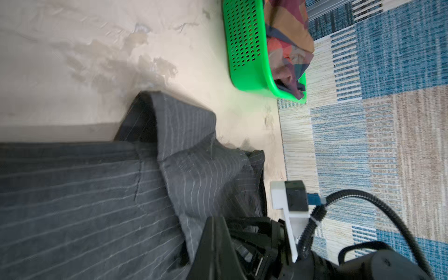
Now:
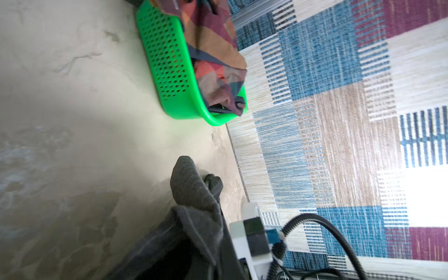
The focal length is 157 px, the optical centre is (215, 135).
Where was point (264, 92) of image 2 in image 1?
[328, 87]
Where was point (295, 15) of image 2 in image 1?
[381, 4]
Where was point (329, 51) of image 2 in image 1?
[424, 43]
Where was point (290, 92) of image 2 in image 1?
[360, 89]
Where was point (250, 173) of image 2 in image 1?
[296, 171]
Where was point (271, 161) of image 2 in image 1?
[325, 163]
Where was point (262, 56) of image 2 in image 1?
[332, 49]
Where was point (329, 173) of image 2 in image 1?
[402, 190]
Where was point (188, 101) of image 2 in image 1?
[255, 71]
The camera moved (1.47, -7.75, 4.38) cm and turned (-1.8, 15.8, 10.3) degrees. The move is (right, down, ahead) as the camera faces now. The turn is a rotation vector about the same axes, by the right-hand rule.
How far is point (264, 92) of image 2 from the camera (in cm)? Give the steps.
Match in image 1: (328, 87)
Lens distortion: small
Corrected for the turn = (328, 87) rotated by (1.8, -15.8, -10.3) degrees = (264, 75)
Parallax in y = 75 - 92 = -17 px
Pixels from centre = 75 - 135 = -60 px
Depth = (focal length * move down - pixels from centre * move ahead) / parallax = (157 * (-7.75) - (-60) * 4.38) / (-17) = (-1216.75 - (-262.8)) / (-17) = -953.95 / (-17) = 56.1 cm
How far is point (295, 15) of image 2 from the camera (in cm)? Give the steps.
Match in image 1: (381, 4)
Lens distortion: small, but non-square pixels can throw off triangulation
Depth by eye ~ 47.9 cm
